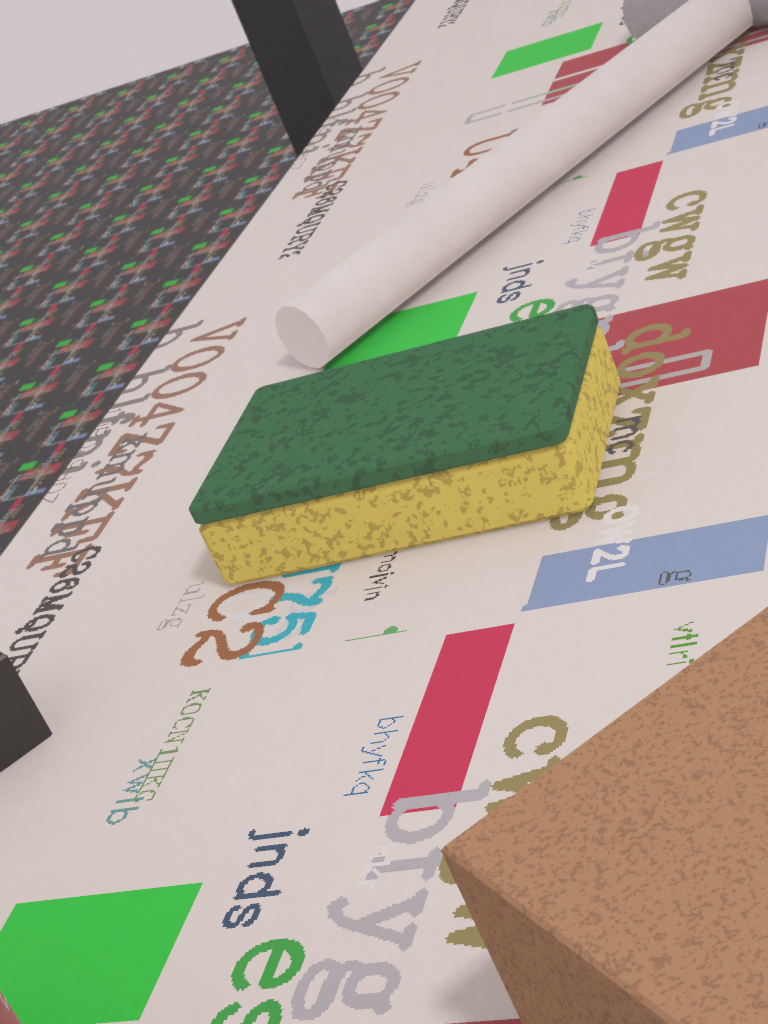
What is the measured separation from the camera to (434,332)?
0.614 m

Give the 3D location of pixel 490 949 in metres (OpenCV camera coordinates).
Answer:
(0.018, 0.075, 0.309)

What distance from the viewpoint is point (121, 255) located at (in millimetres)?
3839

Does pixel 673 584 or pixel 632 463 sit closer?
pixel 673 584

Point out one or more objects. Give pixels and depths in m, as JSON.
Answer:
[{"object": "sponge", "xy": [413, 448], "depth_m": 0.477}]

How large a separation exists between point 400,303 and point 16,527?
7.302 feet

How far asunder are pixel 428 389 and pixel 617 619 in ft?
0.363

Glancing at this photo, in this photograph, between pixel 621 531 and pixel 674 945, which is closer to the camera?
pixel 674 945

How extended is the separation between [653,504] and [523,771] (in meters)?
0.102

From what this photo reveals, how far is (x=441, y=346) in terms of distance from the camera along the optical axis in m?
0.528

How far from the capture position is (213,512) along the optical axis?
0.495 m

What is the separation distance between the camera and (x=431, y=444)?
47.5 cm

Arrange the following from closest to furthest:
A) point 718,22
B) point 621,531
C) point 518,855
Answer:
point 518,855
point 621,531
point 718,22

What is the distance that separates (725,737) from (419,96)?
628 mm

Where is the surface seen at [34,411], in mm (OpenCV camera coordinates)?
(-624, -179, 3206)

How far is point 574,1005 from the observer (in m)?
0.284

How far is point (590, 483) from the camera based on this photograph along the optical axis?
0.471 metres

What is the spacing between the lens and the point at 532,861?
0.288 m
